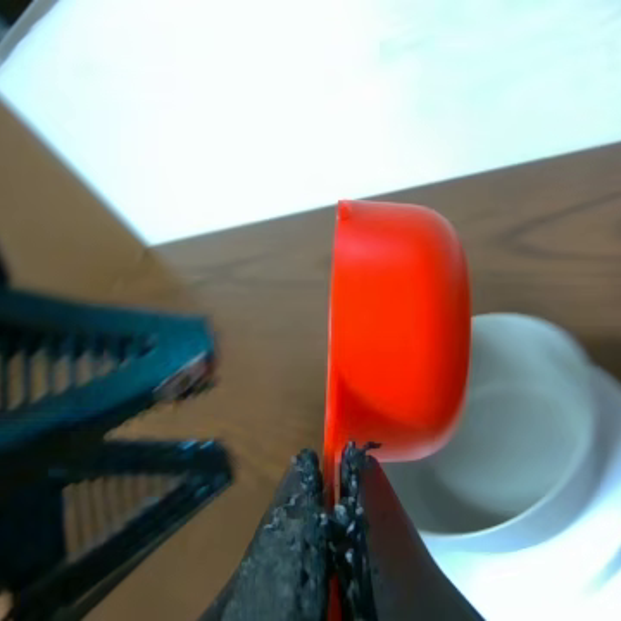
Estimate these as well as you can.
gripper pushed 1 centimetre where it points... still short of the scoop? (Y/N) Y.
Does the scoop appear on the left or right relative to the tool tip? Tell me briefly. From what I can see, right.
